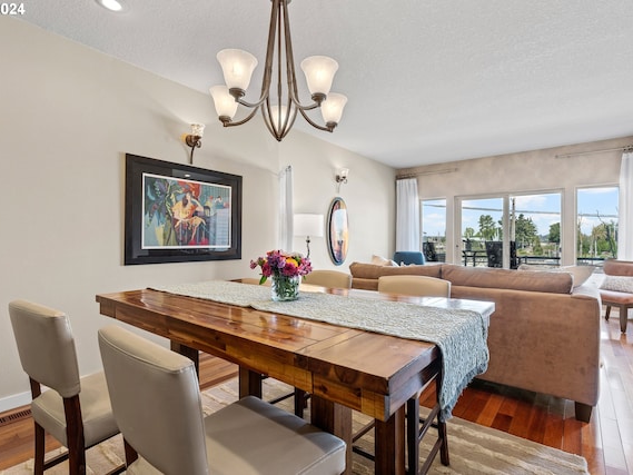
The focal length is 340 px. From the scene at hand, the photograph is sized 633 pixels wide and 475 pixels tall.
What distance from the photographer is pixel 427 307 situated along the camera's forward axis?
153 cm

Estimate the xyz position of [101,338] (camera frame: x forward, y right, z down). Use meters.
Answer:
(0.96, -0.59, 0.28)

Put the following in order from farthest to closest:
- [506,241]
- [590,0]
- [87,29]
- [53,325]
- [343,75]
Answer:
[506,241] > [343,75] > [87,29] > [590,0] > [53,325]

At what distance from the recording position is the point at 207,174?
10.7ft

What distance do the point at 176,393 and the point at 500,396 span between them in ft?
8.05

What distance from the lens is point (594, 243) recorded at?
487cm

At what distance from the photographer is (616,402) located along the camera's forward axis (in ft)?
7.43

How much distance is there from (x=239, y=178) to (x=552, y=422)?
3224 millimetres

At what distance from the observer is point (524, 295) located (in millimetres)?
2228

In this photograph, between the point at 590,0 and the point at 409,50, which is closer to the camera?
the point at 590,0

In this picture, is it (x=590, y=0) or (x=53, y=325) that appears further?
(x=590, y=0)

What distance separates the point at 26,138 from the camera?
2279mm

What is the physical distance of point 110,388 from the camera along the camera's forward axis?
3.28ft

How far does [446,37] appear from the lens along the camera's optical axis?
91.0 inches

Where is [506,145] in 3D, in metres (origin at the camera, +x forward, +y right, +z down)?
(4.95, 2.84, -1.38)

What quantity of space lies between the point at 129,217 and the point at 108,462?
1672 mm

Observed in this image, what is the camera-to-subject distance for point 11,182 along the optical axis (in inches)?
87.6

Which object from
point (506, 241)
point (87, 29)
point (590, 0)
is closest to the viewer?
point (590, 0)

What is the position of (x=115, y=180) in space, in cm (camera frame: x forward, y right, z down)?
(268, -154, -44)

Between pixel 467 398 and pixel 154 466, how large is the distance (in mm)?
2169

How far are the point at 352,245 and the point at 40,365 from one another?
438 centimetres

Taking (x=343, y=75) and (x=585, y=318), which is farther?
(x=343, y=75)

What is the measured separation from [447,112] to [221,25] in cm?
255
